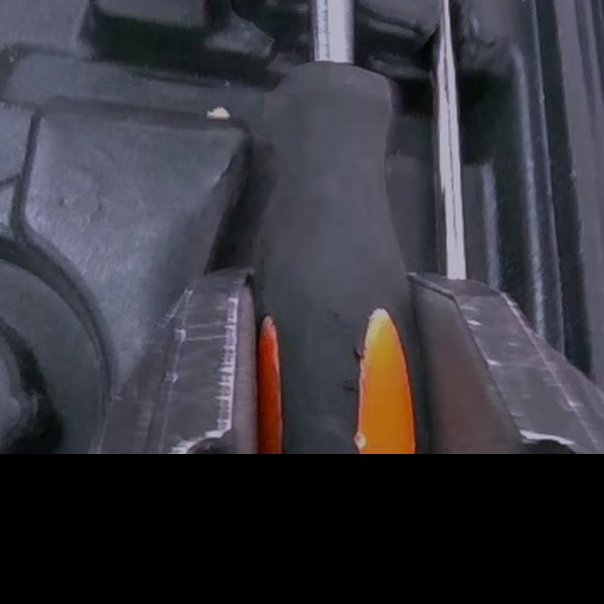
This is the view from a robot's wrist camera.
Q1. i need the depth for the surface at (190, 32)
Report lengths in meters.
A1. 0.12

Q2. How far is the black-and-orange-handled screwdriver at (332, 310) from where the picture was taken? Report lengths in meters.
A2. 0.09

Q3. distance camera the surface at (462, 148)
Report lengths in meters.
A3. 0.13

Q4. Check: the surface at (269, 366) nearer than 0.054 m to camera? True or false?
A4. False.

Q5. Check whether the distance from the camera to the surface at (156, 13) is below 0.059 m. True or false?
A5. False.

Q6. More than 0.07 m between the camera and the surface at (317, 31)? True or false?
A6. True.

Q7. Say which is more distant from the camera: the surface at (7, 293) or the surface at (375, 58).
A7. surface at (375, 58)

